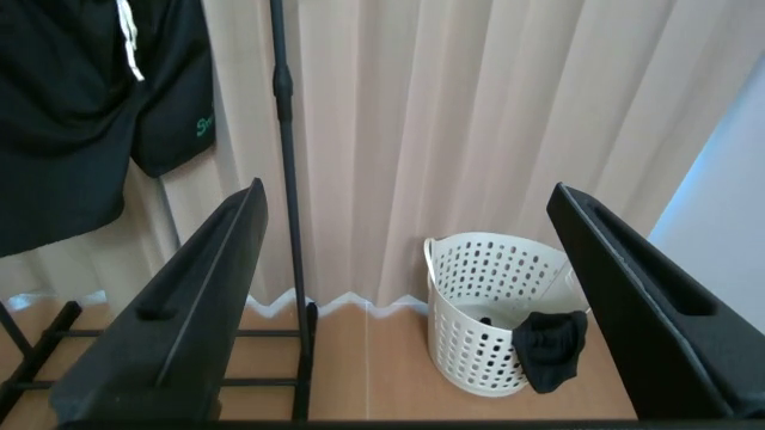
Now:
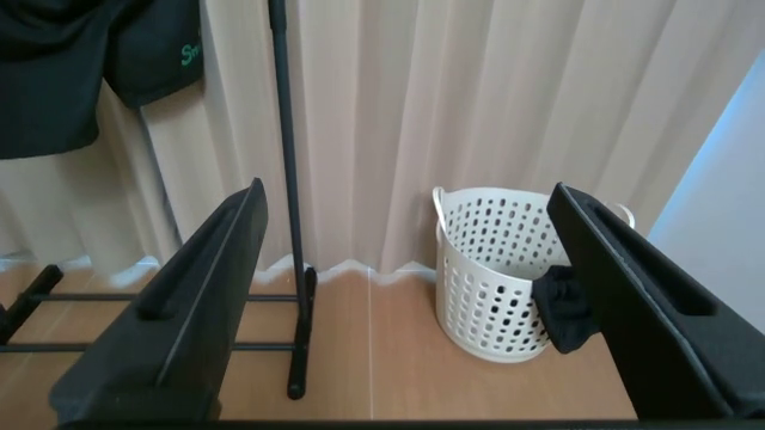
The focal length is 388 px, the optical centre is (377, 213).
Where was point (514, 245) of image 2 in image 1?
[501, 283]
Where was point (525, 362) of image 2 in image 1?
[509, 396]
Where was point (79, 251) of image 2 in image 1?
[95, 287]
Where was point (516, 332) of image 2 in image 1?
[500, 372]
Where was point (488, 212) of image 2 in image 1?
[477, 253]
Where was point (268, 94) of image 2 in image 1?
[273, 153]
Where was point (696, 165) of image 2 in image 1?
[668, 214]
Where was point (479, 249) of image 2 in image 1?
[469, 285]
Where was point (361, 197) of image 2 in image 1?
[359, 240]
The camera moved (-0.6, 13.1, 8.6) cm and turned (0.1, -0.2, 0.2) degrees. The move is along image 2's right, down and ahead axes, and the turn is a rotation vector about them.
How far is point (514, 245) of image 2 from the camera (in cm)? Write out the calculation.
In image 1: (501, 283)
Lens distortion: small
Corrected for the turn = (501, 283) rotated by (-0.1, 0.2, -0.2) degrees = (503, 283)
Parallax in y = 283 - 245 = 38 px
Pixels from centre = 283 - 213 = 70 px
Depth = (focal length · move down - pixels from centre · move ahead) / parallax = (388 · 13.1 - 70 · 8.6) / 38 = (5082.8 - 602) / 38 = 4480.8 / 38 = 117.9 cm
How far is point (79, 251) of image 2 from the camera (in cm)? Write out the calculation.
In image 1: (95, 287)
Lens distortion: small
Corrected for the turn = (95, 287) rotated by (-0.1, 0.2, -0.2) degrees = (97, 288)
Parallax in y = 288 - 251 = 37 px
Pixels from centre = 288 - 213 = 75 px
Depth = (focal length · move down - pixels from centre · move ahead) / parallax = (388 · 13.1 - 75 · 8.6) / 37 = (5082.8 - 645) / 37 = 4437.8 / 37 = 119.9 cm
